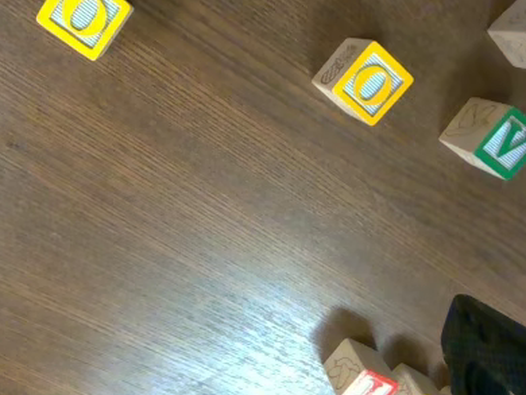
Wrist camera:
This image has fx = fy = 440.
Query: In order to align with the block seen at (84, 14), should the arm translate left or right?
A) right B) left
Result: B
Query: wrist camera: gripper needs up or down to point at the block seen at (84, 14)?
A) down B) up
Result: B
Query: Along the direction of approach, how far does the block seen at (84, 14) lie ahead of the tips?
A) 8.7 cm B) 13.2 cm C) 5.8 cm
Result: B
